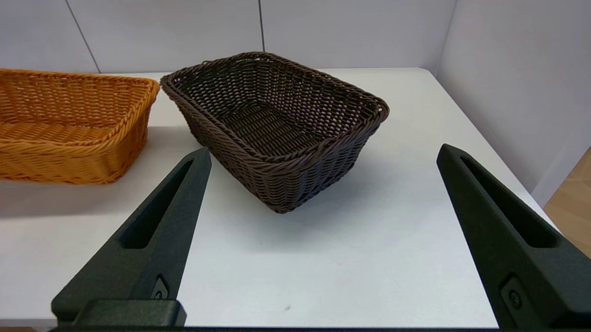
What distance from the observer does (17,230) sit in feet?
1.155

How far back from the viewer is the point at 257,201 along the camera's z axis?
1.229 feet

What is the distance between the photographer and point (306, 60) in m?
0.677

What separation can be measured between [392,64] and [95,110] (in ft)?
1.965

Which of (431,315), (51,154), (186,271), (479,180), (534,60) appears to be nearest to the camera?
(479,180)

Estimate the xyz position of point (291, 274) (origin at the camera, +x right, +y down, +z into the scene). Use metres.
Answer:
(-0.005, 0.105, 0.293)

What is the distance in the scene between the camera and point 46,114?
0.495m

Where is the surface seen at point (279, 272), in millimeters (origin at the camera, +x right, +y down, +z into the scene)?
(-17, 104, 296)

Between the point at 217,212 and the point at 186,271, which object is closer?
the point at 186,271

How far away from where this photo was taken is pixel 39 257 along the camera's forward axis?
1.051ft

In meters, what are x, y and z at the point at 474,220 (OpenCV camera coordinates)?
(0.058, 0.017, 0.096)

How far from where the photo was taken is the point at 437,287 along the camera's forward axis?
0.276m

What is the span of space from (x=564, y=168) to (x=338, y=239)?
302mm

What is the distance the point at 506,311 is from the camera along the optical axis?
0.081m

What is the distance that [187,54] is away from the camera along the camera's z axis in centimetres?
67.4

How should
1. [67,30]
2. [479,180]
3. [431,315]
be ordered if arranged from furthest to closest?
1. [67,30]
2. [431,315]
3. [479,180]

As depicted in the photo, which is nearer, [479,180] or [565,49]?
[479,180]

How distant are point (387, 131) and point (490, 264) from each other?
42.0 centimetres

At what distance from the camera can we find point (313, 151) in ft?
0.979

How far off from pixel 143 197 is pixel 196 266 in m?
0.141

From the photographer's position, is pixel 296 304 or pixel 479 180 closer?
pixel 479 180

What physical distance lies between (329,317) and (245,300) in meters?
0.077

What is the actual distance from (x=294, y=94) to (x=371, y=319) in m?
0.340
